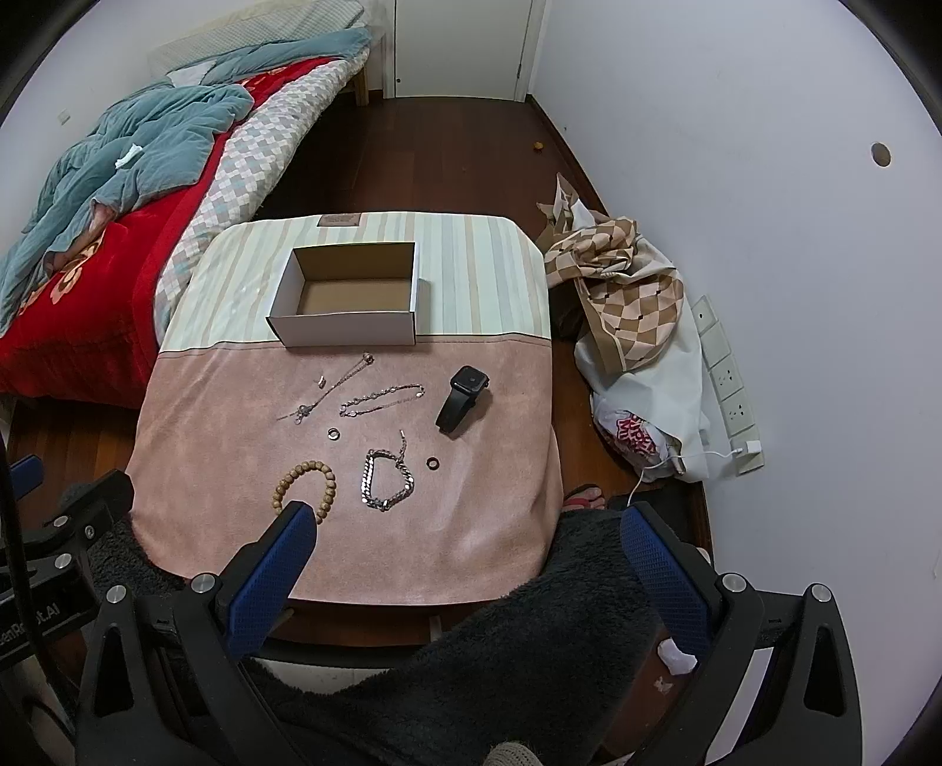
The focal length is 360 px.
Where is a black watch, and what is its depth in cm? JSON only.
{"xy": [469, 381], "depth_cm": 39.3}
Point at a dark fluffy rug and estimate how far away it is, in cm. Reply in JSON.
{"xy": [537, 669], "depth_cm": 23.3}
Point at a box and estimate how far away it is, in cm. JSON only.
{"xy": [354, 293], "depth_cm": 48.2}
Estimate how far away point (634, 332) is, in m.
0.78
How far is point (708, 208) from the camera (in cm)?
67.0
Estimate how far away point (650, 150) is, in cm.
83.4
